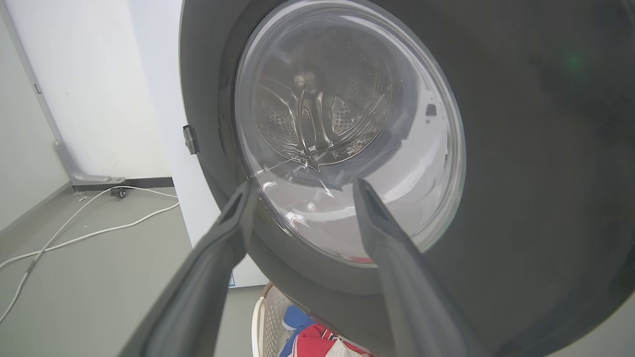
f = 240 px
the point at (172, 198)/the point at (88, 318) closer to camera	the point at (88, 318)
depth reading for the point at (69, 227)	870 mm
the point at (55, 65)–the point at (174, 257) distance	810 mm
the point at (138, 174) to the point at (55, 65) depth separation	261 mm
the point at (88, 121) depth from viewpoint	926 mm
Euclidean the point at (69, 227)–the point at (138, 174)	311 mm
